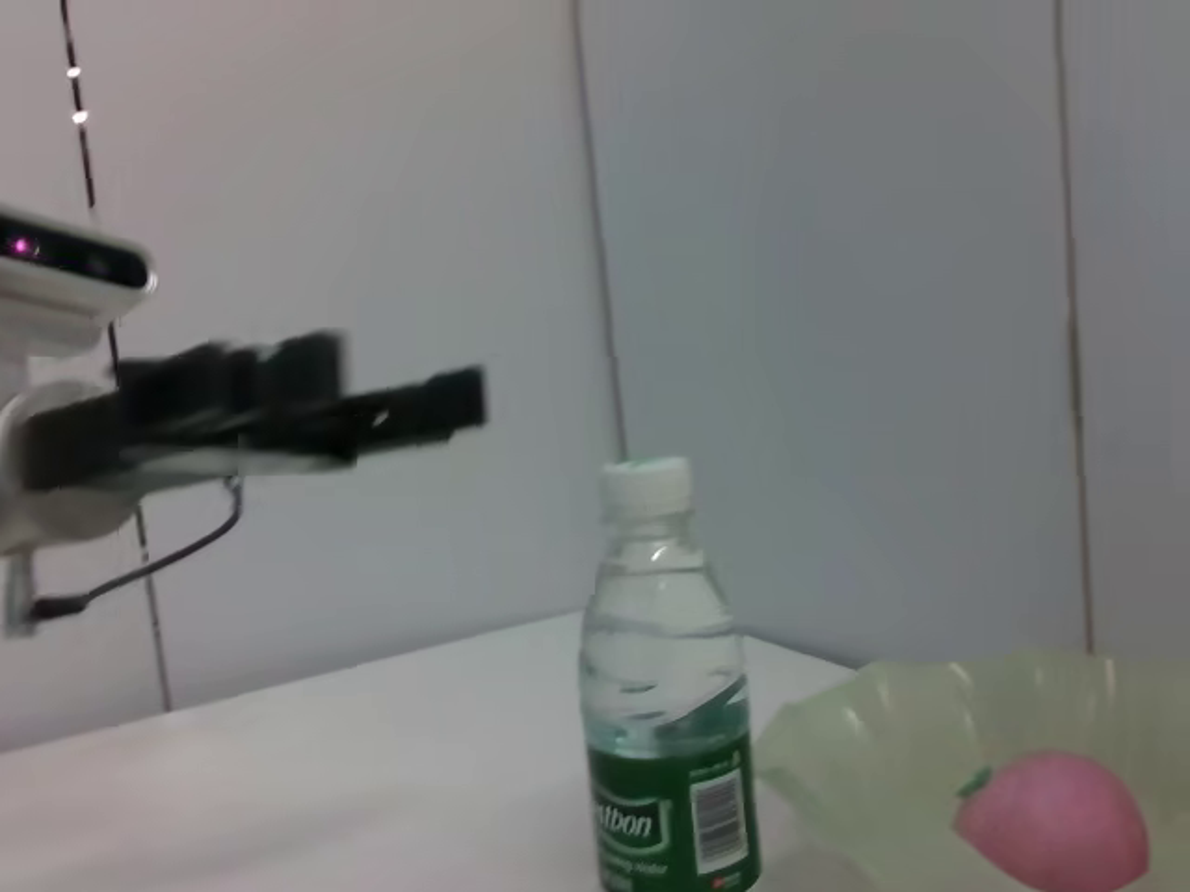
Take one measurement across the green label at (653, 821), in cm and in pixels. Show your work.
True size: about 5.5 cm
Edges: (596, 826), (753, 813)
Size in pixels = sqrt((753 - 596)^2 + (826 - 813)^2) = 158 px
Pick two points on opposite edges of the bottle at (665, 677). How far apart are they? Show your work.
True size: about 5.7 cm
Edges: (581, 683), (745, 672)
Size in pixels = sqrt((745 - 581)^2 + (683 - 672)^2) = 164 px
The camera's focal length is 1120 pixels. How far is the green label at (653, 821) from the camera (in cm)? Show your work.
Distance = focal length * true size / size in pixels = 1120 * 5.5 / 158 = 39.0 cm
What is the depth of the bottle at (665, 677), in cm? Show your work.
Distance = focal length * true size / size in pixels = 1120 * 5.7 / 164 = 38.9 cm
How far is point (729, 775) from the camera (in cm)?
38.3
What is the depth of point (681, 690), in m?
0.378
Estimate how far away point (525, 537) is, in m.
0.868
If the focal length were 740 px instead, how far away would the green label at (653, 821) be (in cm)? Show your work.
Distance = focal length * true size / size in pixels = 740 * 5.5 / 158 = 25.8 cm
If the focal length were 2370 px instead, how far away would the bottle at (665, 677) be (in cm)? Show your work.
Distance = focal length * true size / size in pixels = 2370 * 5.7 / 164 = 82.4 cm
